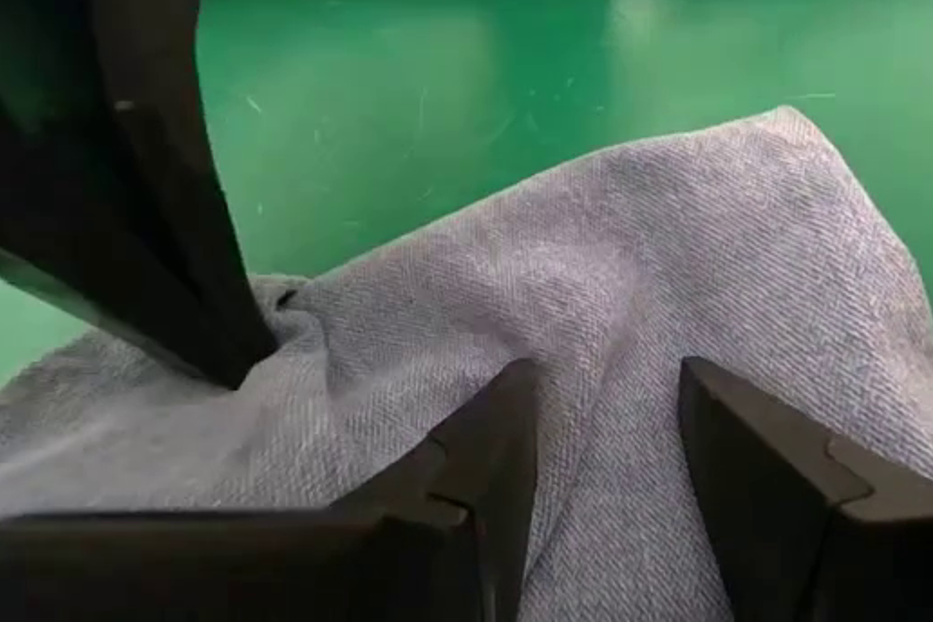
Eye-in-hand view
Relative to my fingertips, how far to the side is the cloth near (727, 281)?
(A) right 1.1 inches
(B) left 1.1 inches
A
